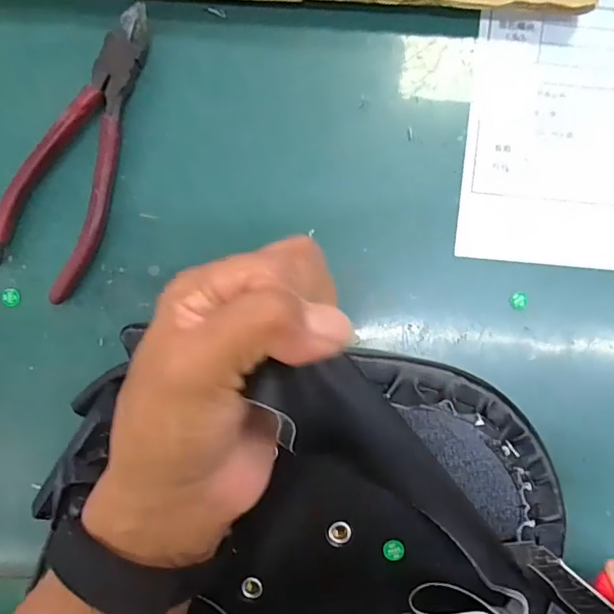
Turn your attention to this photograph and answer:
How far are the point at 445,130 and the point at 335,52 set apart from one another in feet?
0.236

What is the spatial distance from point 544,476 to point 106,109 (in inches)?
11.30

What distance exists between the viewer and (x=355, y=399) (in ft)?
0.548

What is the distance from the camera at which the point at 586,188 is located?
0.284m

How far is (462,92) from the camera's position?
28.1 centimetres

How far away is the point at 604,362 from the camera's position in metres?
0.279

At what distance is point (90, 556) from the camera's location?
6.68 inches

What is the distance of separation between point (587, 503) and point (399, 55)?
27.2 cm

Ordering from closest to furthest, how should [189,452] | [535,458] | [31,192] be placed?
[189,452]
[535,458]
[31,192]

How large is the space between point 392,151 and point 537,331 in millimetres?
130

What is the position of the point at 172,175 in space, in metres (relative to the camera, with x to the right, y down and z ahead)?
(-0.074, -0.070, 0.277)

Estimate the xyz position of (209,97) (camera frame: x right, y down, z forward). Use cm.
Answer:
(-5.3, -11.1, 27.9)

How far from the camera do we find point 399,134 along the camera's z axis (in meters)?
0.281

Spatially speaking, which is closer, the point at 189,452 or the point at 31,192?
the point at 189,452

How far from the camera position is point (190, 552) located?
0.173m

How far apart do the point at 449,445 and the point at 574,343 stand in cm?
11.2

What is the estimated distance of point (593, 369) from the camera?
0.279m

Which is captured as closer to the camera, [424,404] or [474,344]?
[424,404]

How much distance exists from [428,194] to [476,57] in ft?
0.250

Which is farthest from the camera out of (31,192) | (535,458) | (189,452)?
(31,192)

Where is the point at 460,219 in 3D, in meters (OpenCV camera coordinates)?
(0.086, -0.047, 0.280)

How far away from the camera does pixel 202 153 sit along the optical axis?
28.0 centimetres
